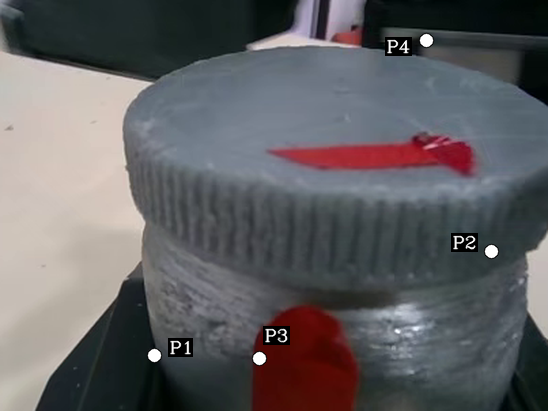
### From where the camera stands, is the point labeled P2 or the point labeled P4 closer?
point labeled P2

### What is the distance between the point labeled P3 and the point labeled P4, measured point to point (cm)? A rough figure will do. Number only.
9

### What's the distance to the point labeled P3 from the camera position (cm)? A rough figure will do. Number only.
5

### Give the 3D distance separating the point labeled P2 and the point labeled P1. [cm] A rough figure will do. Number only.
4

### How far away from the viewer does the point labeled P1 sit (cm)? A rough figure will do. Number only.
6

